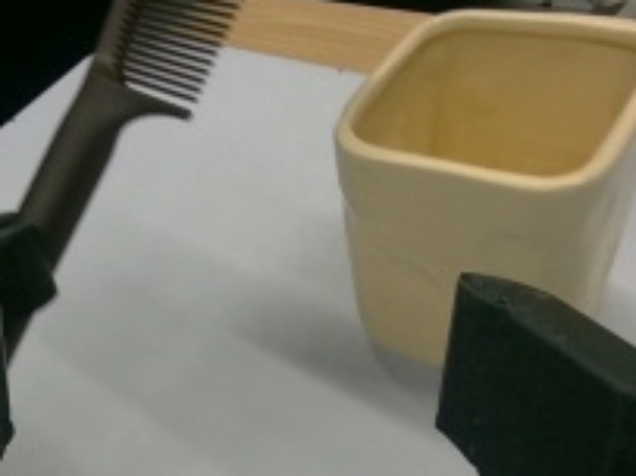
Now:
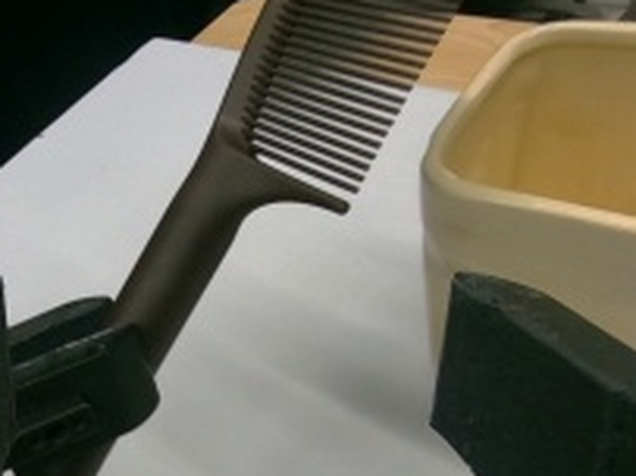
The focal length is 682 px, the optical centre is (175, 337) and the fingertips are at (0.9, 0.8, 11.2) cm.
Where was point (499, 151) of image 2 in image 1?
[415, 127]
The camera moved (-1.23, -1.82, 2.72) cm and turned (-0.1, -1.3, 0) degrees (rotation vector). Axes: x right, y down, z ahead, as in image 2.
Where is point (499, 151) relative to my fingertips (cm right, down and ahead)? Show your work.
In image 1: (415, 127)
Lens distortion: small
Without the rotation = (415, 127) rotated by (0.1, 1.3, 0) degrees = (433, 124)
Shift in x = 433 - 499 = -66 px
Pixels from centre = 433 - 175 = 258 px
Depth = (focal length * move right - pixels from centre * move ahead) / shift = (682 * (-1.23) - 258 * 2.72) / (-66) = (-838.86 - 701.76) / (-66) = -1540.62 / (-66) = 23.3 cm
Right of the camera = (x - centre x) * depth / focal length = (499 - 175) * 23.3 / 682 = 11.1 cm
Down from the camera = (y - centre y) * depth / focal length = (151 - 337) * 23.3 / 682 = -6.4 cm
From the fingertips = (right, down, depth) - fingertips = (11.1, -6.4, 23.3) - (0.9, 0.8, 11.2) = (10.2, -7.2, 12.1) cm
Between the fingers? no
